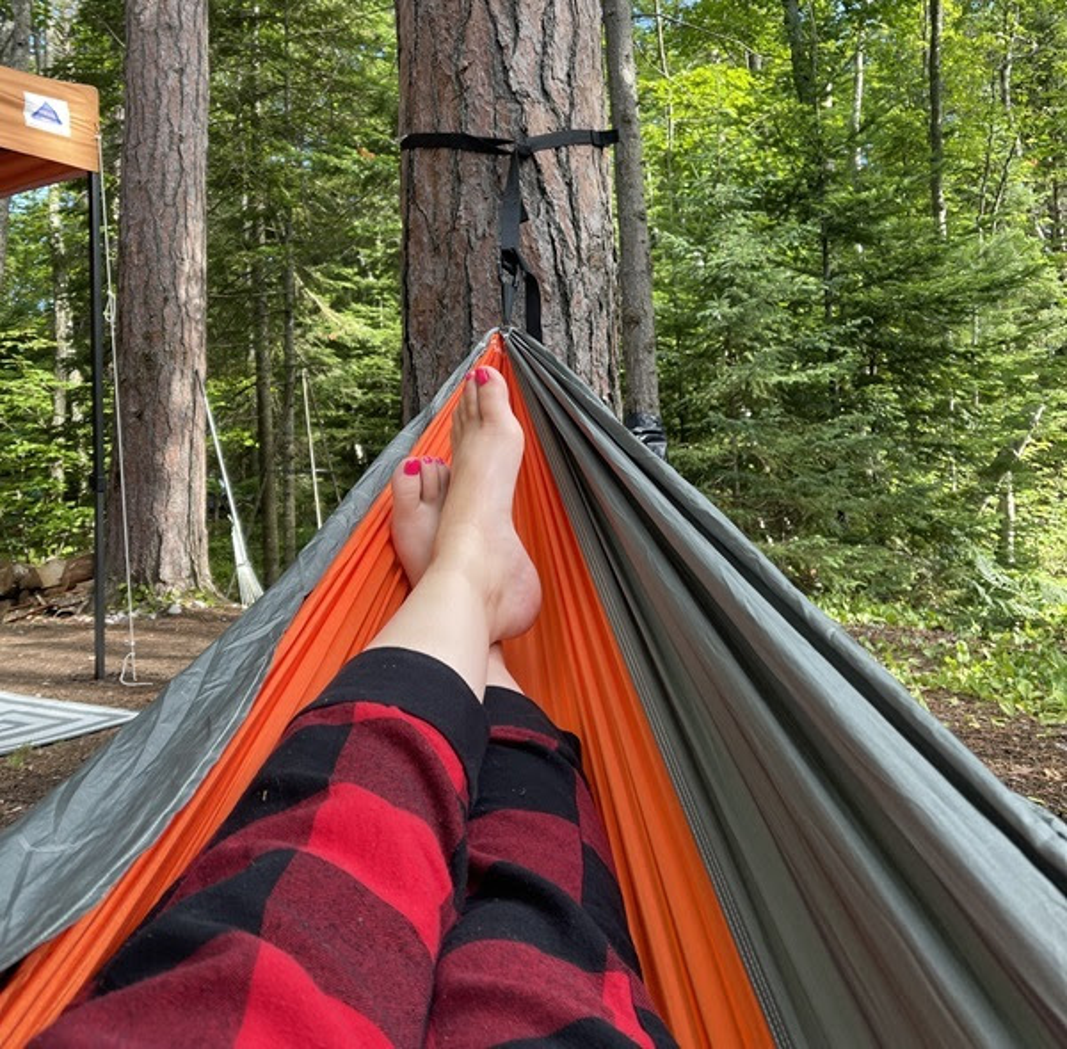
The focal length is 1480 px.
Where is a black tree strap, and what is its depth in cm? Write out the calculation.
Location: (513, 201)
Edge pixels: (504, 139), (537, 340)
Apparent size = sqrt((537 - 504)^2 + (340 - 139)^2) = 204 px
True size: about 44.4 cm
Distance = focal length * true size / apparent size = 1480 * 44.4 / 204 = 322.1 cm
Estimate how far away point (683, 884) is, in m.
2.77
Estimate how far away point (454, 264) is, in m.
3.32
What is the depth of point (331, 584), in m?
2.95
